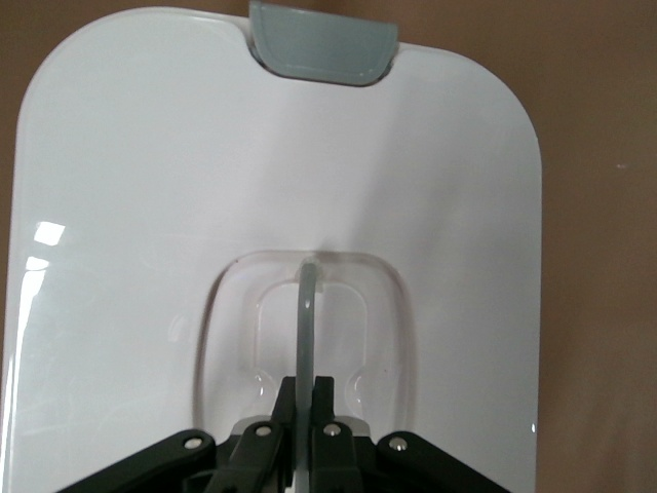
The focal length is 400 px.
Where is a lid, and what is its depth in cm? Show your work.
Pixel: (155, 205)
Opposite edges: (9, 250), (540, 250)
Size in pixels = 540 - 9 = 531 px
True size ~ 23.3 cm
Distance from the camera = focal length * true size / size in pixels = 400 * 23.3 / 531 = 17.6 cm
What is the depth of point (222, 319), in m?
0.187
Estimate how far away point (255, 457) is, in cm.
10.1
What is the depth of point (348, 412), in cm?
19.7
